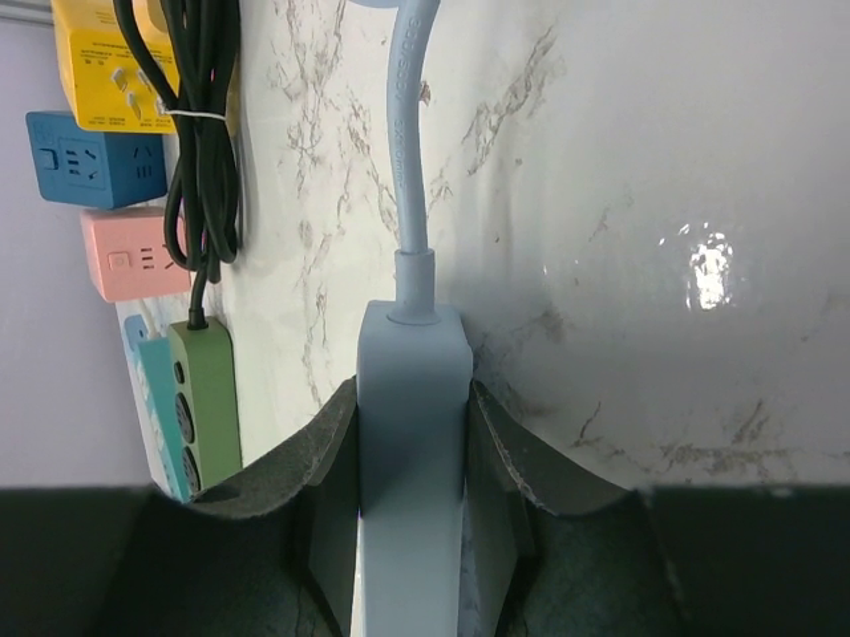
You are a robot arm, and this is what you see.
To line up with the yellow adapter, the gripper must shift left.
The approach depth from the fingertips to the yellow adapter is about 22.7 cm.
